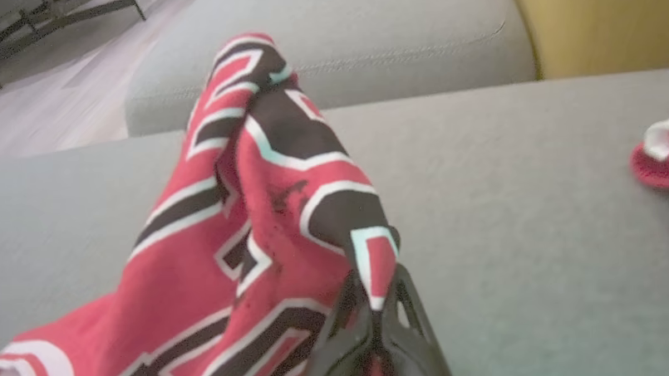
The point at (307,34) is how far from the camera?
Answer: About 21.5 inches.
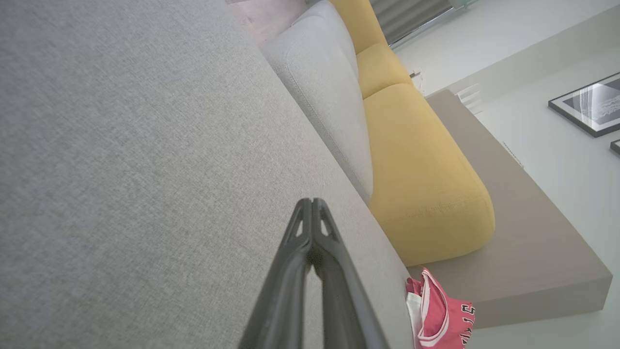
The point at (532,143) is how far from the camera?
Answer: About 53.2 inches.
